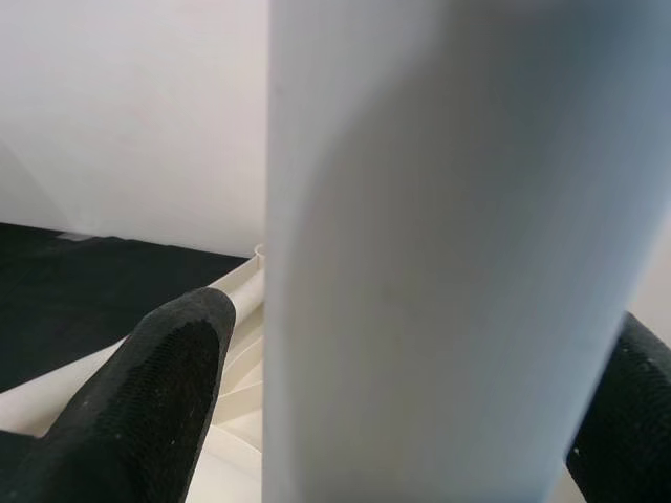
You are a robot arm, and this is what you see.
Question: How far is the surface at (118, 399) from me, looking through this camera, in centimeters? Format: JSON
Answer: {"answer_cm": 6.2}

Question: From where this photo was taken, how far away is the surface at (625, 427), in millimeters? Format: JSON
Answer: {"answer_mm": 68}

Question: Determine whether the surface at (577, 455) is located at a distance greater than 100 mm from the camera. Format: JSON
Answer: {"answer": false}

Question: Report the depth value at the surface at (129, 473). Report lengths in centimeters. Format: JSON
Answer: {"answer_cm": 5.8}

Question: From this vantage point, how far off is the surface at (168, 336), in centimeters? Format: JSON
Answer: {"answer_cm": 7.4}

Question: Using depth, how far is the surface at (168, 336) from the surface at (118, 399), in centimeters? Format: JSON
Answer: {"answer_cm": 1.4}

